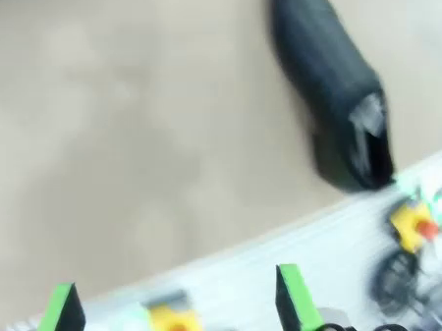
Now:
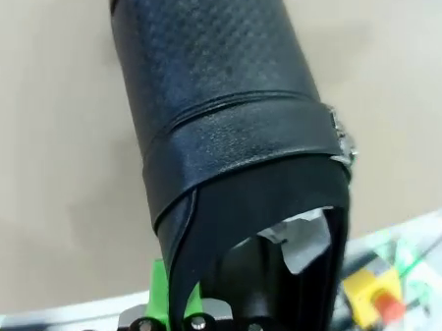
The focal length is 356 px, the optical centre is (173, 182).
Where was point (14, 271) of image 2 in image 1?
[221, 222]
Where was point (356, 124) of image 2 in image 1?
[397, 103]
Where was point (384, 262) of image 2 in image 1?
[414, 200]
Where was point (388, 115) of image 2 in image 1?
[412, 95]
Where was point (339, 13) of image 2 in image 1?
[383, 41]
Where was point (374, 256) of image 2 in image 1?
[407, 198]
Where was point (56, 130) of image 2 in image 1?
[254, 121]
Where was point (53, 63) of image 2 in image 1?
[251, 81]
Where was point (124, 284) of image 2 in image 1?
[289, 217]
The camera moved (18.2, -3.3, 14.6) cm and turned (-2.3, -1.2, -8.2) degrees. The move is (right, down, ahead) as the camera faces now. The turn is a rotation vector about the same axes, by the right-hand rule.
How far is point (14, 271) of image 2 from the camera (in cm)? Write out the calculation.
Same point in image 1: (221, 222)
Lens distortion: too large to triangulate
Depth ≈ 25.5 cm
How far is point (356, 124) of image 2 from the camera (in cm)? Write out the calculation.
Same point in image 1: (397, 103)
Lens distortion: too large to triangulate
Depth ≈ 24.8 cm
